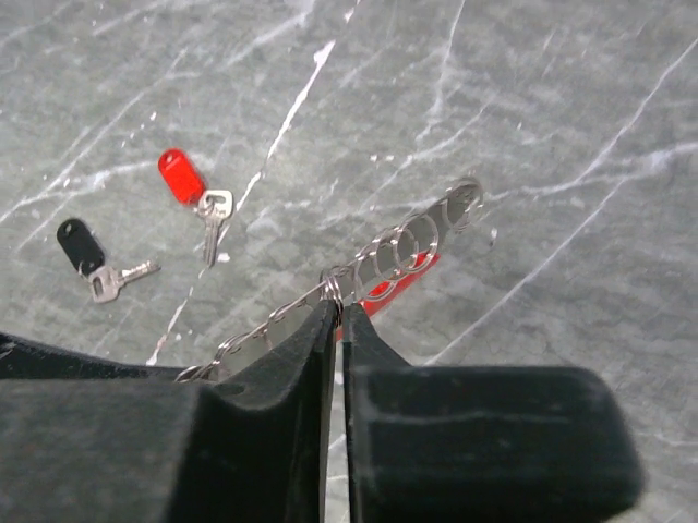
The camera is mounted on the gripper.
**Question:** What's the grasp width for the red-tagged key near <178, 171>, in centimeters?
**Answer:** The true width of the red-tagged key near <178, 171> is 2.3 cm.

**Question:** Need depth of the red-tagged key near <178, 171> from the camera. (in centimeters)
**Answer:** Looking through the camera, the red-tagged key near <178, 171> is about 30.4 cm away.

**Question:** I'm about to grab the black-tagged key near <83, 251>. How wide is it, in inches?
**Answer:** The true width of the black-tagged key near <83, 251> is 0.9 in.

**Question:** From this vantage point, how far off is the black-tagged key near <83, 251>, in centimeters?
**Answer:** The z-distance from the camera to the black-tagged key near <83, 251> is 30.4 cm.

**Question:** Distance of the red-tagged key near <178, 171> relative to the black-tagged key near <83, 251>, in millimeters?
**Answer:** From the black-tagged key near <83, 251> to the red-tagged key near <178, 171> it is 89 mm.

